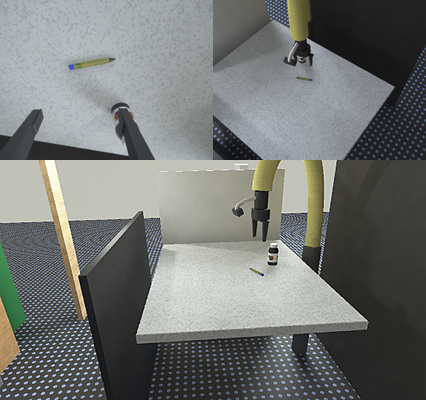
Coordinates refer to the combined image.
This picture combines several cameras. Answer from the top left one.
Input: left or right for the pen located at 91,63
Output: right
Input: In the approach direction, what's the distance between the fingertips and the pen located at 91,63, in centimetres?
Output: 14
